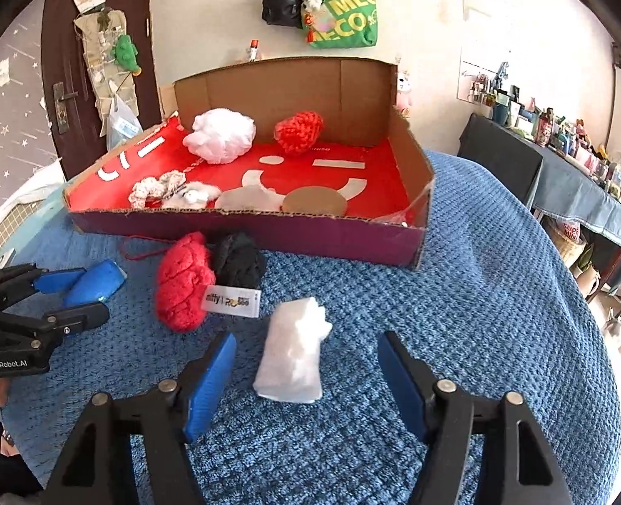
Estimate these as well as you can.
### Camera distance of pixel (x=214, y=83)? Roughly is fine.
13 inches

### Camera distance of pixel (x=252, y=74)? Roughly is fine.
12 inches

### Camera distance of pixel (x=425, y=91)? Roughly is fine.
40 inches

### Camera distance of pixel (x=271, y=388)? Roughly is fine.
4 inches

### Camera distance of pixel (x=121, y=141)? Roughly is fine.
35 inches

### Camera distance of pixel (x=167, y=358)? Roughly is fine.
5 inches

